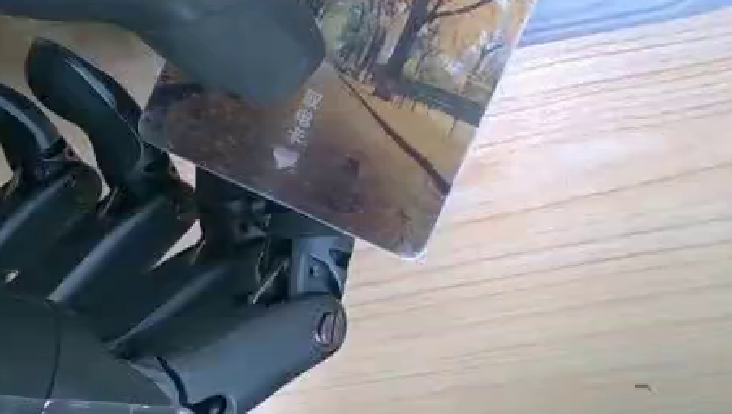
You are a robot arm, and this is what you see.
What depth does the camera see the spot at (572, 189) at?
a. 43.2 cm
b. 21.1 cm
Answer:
b
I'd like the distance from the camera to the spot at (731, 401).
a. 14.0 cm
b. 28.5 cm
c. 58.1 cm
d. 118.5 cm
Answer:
b
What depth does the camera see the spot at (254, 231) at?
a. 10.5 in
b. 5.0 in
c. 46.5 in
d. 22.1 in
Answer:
b
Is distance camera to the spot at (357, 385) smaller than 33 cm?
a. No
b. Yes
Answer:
b
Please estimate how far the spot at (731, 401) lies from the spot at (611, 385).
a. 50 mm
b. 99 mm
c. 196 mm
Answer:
a
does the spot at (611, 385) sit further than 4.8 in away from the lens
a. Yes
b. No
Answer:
a
